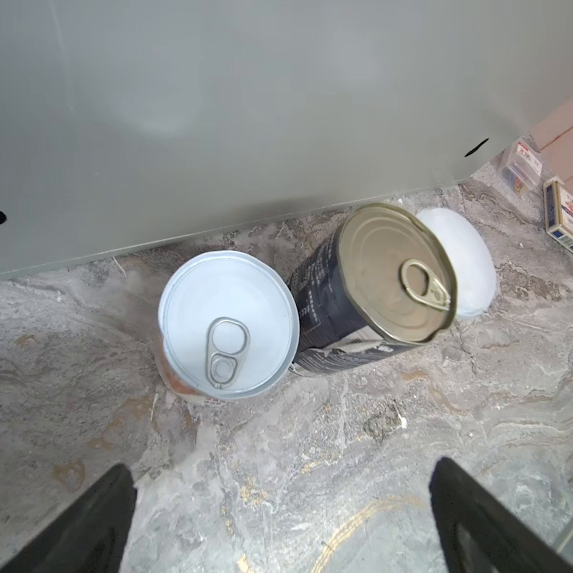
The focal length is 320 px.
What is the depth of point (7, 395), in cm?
17.2
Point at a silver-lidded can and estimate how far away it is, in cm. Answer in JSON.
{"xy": [375, 285], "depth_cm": 15.6}
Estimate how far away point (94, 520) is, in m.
0.073
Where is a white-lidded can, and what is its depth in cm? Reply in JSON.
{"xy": [228, 323], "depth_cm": 16.9}
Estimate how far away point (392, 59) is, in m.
0.156
